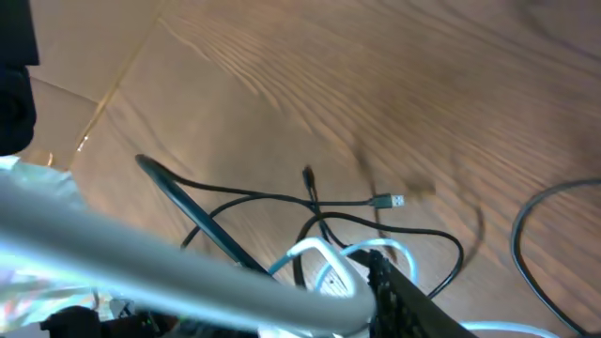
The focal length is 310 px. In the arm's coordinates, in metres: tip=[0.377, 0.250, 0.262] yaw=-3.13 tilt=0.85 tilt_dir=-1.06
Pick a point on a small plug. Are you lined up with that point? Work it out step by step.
Small plug: at (387, 201)
Going straight down, the gripper lands at: (421, 266)
Offset right in the image ≈ -0.029 m
Offset up in the image ≈ 0.070 m
Image right, in the arm's axes = (cos(yaw), sin(yaw)) = (cos(-3.13), sin(-3.13)) = (-1.000, -0.012)
Image up, in the arm's axes = (-sin(yaw), cos(yaw)) = (0.012, -1.000)
Move = offset right × image right + offset up × image up = -0.029 × (-1.000, -0.012) + 0.070 × (0.012, -1.000) = (0.030, -0.070) m
Target = tip + move = (0.377, 0.250) + (0.030, -0.070) = (0.407, 0.180) m
Distance to move = √(0.030² + (-0.070)²) = 0.076 m
Lined up (within 0.02 m)? 0.076 ≥ 0.02, so no
